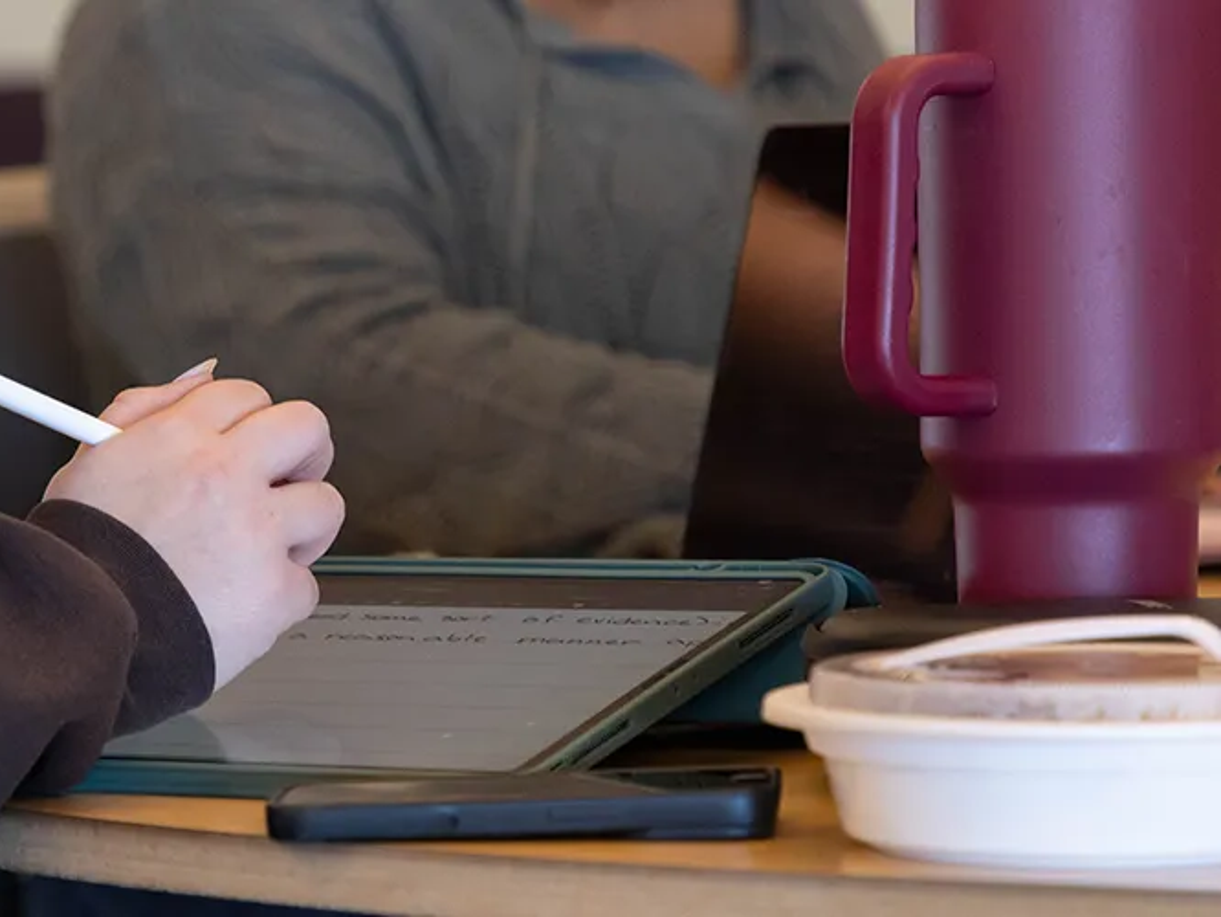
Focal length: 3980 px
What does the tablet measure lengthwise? Roughly 0.25 meters.
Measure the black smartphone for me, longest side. Roughly 0.14 meters.
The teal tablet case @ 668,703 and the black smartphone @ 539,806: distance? That's roughly 0.14 meters.
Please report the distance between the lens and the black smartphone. Looks like 1.11 meters.
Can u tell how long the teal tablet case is Approximately 0.27 meters.
